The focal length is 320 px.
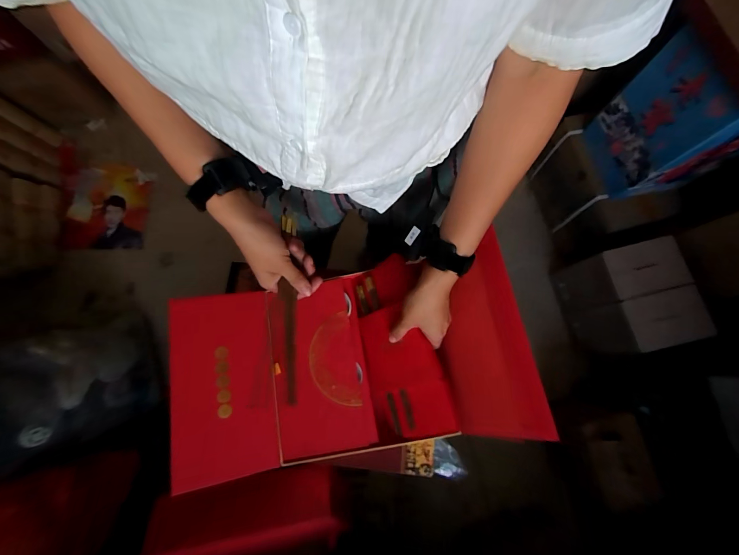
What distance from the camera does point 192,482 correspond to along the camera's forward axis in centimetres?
45.6

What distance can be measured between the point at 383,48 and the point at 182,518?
0.714 m

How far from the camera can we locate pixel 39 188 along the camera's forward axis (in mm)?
1334

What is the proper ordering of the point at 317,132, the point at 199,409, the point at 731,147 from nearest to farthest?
the point at 317,132 < the point at 199,409 < the point at 731,147

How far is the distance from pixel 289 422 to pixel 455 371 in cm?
27.9

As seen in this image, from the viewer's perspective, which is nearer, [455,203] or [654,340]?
[455,203]

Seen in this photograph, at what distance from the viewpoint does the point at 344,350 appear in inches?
21.08

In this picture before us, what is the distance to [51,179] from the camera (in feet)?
4.576

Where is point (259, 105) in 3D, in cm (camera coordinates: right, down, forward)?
(-7.5, -11.7, 21.7)

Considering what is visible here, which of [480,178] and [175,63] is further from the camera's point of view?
[480,178]

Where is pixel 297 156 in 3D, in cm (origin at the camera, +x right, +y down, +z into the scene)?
(-5.8, -9.7, 25.7)

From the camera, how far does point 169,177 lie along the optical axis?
1.445 metres

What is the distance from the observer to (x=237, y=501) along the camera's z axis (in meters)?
0.550

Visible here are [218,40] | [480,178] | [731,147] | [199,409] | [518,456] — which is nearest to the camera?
[218,40]

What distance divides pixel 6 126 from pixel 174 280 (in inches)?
36.45

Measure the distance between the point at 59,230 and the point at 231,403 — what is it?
1.436 m

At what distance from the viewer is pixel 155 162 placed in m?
1.476

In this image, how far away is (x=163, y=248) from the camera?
1.343 m

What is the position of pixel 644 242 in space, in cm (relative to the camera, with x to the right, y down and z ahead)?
(90.1, -11.5, 104.4)

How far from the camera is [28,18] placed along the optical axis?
115.0 cm

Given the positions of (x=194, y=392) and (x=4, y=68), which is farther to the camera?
(x=4, y=68)

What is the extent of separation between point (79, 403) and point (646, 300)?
1683mm

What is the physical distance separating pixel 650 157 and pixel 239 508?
1.314 m
